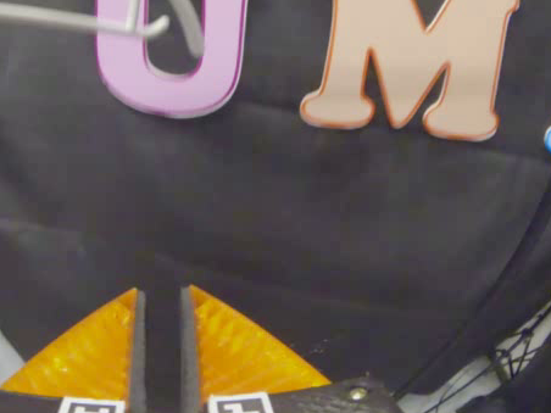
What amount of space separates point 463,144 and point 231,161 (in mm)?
391

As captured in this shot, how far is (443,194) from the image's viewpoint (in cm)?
63.0

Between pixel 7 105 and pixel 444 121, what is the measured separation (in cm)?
76.7

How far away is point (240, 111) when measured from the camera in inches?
22.63

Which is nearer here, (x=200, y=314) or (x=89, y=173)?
(x=200, y=314)

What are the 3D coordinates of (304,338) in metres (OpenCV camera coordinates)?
(0.072, 0.298, 0.743)

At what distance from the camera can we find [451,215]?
646 millimetres

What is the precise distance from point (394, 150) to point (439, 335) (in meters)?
0.478

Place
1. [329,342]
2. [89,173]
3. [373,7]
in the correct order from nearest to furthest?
[373,7] < [89,173] < [329,342]

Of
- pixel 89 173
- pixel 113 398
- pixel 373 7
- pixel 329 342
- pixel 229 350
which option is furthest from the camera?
pixel 329 342

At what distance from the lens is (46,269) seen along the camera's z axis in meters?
0.686

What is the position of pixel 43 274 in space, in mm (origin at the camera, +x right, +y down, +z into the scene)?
(-460, 182, 692)

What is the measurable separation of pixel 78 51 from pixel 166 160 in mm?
260

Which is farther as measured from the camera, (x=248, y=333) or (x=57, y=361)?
(x=248, y=333)

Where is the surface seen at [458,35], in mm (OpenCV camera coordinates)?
(299, -261, 493)

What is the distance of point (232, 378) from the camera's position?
9.6cm

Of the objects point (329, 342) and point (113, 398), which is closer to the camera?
point (113, 398)

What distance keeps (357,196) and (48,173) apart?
54.7 cm

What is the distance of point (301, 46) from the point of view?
0.518 meters

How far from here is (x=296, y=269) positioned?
0.677 metres

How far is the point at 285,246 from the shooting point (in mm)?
661

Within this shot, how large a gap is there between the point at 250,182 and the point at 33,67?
0.448m

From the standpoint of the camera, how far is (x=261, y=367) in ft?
0.335
